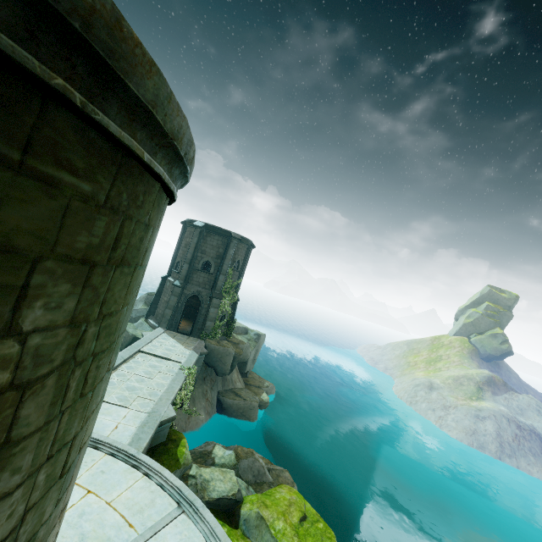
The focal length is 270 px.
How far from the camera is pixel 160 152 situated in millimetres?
2076

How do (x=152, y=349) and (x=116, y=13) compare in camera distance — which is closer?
(x=116, y=13)

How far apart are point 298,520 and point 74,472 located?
1188 cm

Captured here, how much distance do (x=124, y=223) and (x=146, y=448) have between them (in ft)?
38.0

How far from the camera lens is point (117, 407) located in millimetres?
11227

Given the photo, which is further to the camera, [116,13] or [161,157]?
[161,157]

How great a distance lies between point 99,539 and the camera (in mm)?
6258

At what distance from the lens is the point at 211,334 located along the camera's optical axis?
23.5m

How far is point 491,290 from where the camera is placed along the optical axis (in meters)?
62.2

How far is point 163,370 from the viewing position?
15742mm

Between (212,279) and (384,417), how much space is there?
3481cm

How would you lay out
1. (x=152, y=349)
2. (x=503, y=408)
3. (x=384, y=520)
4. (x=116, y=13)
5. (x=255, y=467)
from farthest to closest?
(x=503, y=408)
(x=384, y=520)
(x=152, y=349)
(x=255, y=467)
(x=116, y=13)

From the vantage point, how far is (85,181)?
1.58m

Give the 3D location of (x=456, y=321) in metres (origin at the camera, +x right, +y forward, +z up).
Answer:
(44.47, 65.12, -12.11)

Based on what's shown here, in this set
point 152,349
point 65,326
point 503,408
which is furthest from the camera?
point 503,408

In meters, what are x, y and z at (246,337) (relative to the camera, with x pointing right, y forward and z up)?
(-2.91, 31.58, -7.75)

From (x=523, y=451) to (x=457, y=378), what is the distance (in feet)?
40.7

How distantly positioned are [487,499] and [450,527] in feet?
17.2

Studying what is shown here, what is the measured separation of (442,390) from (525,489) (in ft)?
45.1

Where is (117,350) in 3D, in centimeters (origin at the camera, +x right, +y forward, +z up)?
(-163, 287, -84)

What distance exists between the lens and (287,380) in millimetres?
56125

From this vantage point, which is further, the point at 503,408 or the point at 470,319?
the point at 470,319

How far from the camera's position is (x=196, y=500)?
25.7ft
